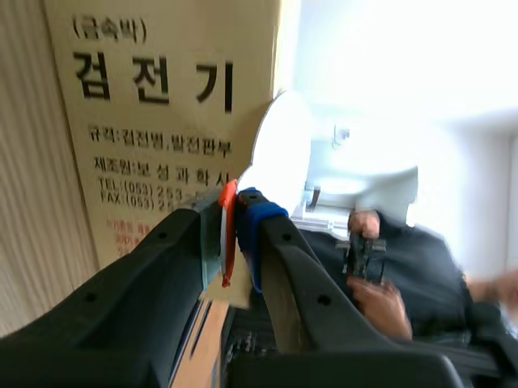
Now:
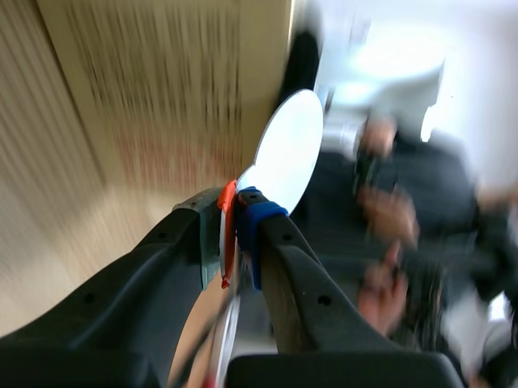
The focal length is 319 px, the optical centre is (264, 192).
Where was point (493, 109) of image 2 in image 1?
[469, 205]
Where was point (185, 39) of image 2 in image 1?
[187, 147]
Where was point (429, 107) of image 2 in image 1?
[410, 205]
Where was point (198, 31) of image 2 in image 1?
[199, 142]
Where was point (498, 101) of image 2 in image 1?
[472, 198]
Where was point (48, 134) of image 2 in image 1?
[53, 221]
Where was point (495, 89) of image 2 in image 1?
[468, 187]
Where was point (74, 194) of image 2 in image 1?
[66, 279]
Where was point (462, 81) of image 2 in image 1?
[437, 179]
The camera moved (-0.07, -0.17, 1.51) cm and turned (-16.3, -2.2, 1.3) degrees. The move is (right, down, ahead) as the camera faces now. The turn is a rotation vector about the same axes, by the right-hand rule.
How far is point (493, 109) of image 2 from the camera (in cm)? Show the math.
Match in image 1: (469, 205)
Lens distortion: small
With the camera's turn undone = (469, 205) rotated by (16.3, 2.2, -1.3) degrees = (493, 107)
Parallax in y = 107 − 109 = -2 px, too small to triangulate
Depth by eye ≈ 232.6 cm
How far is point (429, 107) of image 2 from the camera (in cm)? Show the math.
Match in image 1: (410, 205)
Lens distortion: small
With the camera's turn undone = (410, 205) rotated by (16.3, 2.2, -1.3) degrees = (429, 108)
Parallax in y = 108 − 107 = 1 px, too small to triangulate
Depth by eye ≈ 243.1 cm
